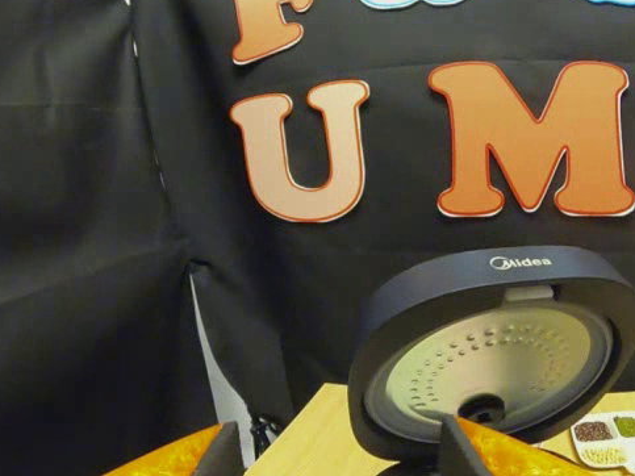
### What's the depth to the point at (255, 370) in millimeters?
1127mm from the camera.

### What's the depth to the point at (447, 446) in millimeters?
126mm from the camera.

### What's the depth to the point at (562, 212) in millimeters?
671mm from the camera.

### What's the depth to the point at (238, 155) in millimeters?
981mm from the camera.

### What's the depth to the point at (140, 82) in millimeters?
976mm from the camera.

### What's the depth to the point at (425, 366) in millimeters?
299mm from the camera.

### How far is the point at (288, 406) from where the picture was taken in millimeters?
It's 1161mm away.

